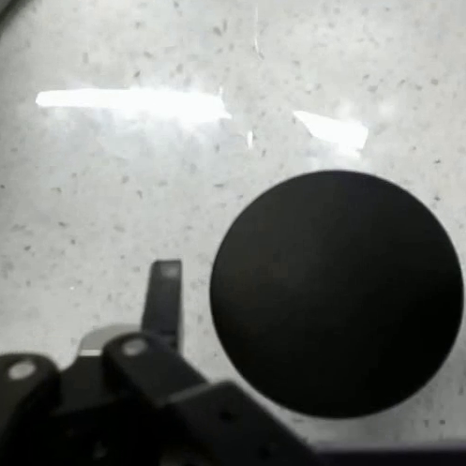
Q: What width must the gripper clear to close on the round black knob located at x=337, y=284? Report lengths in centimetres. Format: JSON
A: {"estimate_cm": 5.7}
